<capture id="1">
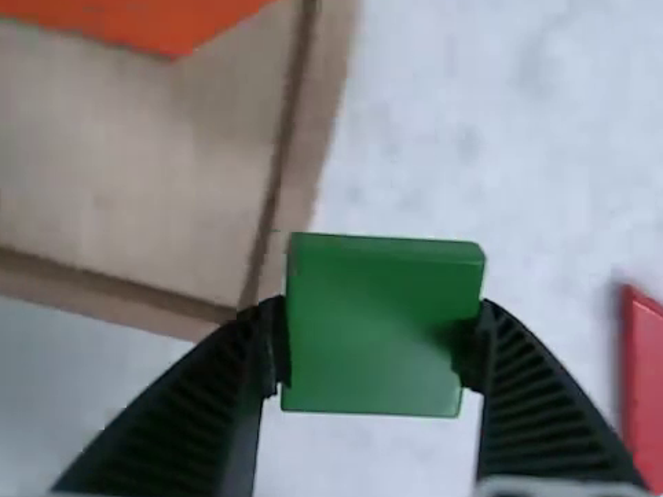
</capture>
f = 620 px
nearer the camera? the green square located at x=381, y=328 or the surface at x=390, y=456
green square located at x=381, y=328
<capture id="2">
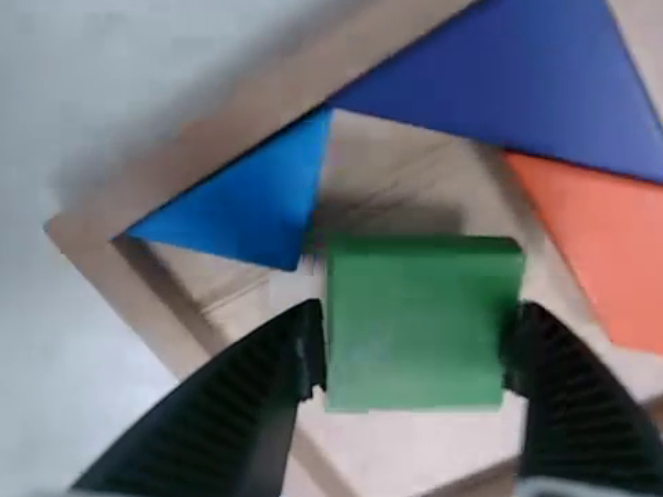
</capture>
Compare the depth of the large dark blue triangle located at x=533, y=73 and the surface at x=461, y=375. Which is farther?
surface at x=461, y=375
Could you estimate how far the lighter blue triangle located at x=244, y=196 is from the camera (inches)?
4.4
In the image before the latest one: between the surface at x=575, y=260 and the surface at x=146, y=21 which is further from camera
surface at x=575, y=260
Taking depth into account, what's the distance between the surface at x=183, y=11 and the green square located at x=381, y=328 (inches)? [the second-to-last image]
3.2
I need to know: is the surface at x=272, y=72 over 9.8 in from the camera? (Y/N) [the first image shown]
N
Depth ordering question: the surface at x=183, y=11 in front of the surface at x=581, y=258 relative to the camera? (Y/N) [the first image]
Y
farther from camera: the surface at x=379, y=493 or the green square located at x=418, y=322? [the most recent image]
surface at x=379, y=493
